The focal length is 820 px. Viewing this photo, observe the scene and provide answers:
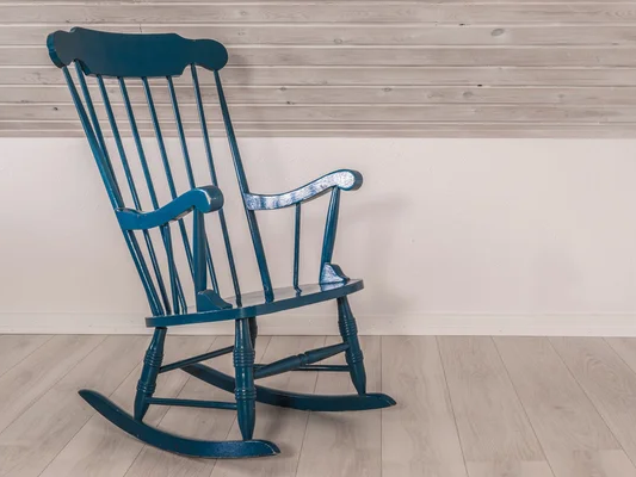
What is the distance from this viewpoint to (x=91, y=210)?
9.29 ft

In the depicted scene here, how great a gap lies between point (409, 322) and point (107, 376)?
3.32ft

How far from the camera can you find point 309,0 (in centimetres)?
215

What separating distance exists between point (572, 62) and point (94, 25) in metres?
1.33

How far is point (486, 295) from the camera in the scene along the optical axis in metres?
2.80

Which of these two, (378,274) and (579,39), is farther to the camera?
(378,274)

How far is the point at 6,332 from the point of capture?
2933 millimetres

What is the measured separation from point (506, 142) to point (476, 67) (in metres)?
0.42

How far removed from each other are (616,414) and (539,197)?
2.85 ft

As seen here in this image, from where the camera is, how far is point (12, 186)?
2838mm

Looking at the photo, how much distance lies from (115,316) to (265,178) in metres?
0.73

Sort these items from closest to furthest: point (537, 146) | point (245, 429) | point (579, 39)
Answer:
point (245, 429)
point (579, 39)
point (537, 146)

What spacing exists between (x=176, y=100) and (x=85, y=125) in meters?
0.37

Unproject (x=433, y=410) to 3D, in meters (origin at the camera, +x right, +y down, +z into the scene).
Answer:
(0.30, 0.45, 2.13)

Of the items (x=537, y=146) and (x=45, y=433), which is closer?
(x=45, y=433)

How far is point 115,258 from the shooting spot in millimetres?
2865

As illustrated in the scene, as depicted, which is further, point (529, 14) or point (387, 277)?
point (387, 277)

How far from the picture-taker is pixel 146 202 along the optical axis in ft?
9.08

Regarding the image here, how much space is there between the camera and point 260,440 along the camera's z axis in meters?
1.86

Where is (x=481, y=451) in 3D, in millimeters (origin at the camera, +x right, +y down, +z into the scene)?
(374, 487, 1879)

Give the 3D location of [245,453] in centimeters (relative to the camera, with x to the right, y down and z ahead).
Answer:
(-16, 48, 185)

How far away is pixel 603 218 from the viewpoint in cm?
273

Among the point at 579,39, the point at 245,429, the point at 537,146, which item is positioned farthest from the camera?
the point at 537,146
